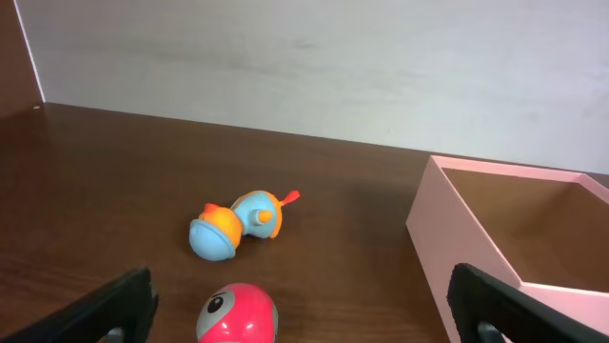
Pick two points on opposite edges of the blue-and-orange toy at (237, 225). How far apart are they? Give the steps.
Actual size ≈ 9.7 cm
Opposite edges: (190, 239), (280, 213)
Apparent size = √((280 - 190)² + (239 - 213)²) = 94 px
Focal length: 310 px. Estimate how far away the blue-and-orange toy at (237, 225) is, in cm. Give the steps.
Distance from the camera = focal length · actual size / apparent size = 310 · 9.7 / 94 = 32.0 cm
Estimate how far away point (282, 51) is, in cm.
55.8
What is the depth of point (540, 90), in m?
0.559
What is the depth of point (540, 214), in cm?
38.9
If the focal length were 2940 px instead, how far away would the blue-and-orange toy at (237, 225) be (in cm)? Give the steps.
Distance from the camera = focal length · actual size / apparent size = 2940 · 9.7 / 94 = 303.4 cm
